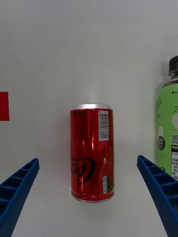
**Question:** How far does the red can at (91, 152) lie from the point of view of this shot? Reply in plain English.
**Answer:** About 15.3cm.

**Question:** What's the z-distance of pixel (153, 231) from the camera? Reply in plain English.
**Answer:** It's roughly 22.9cm from the lens.

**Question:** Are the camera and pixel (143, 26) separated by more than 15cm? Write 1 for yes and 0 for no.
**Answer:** 1

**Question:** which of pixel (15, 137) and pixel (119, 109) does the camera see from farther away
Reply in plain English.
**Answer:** The farther one is pixel (119, 109).

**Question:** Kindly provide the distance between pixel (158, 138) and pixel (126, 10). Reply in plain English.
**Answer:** Around 21.3cm.

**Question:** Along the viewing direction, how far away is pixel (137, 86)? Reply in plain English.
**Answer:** Pixel (137, 86) sits about 23.4cm away.

